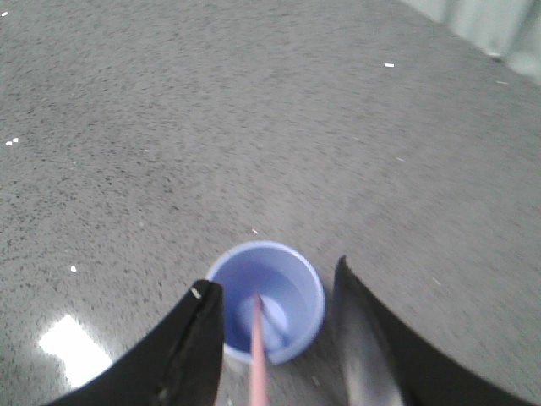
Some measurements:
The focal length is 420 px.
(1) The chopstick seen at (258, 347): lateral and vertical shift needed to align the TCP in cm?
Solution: 0.9 cm to the left and 8.8 cm down, roughly.
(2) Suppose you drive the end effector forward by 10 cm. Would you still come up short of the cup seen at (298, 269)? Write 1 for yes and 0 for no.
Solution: 1
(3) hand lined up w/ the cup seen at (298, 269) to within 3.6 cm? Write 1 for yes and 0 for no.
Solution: 0
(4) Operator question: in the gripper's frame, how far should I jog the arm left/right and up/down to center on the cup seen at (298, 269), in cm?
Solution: In the gripper frame, pointing the fingers straight at the cup seen at (298, 269) calls for a shift of 1.7 cm to the right and 8.0 cm down.
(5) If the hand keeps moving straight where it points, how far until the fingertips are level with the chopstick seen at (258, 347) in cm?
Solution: Close to 8.6 cm.
